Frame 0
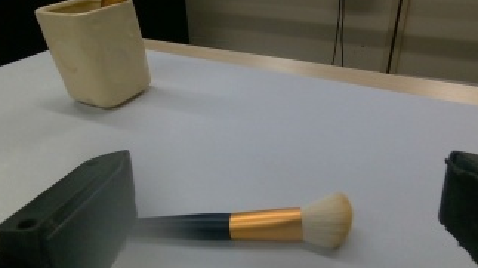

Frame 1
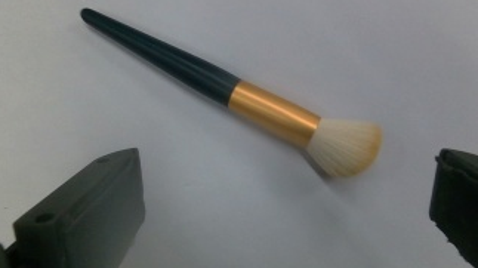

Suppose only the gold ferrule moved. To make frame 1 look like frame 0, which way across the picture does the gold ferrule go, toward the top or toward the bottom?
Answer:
toward the bottom
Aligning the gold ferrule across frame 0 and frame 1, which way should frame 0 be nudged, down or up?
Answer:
up
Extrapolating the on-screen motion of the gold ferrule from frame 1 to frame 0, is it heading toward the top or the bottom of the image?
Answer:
the bottom
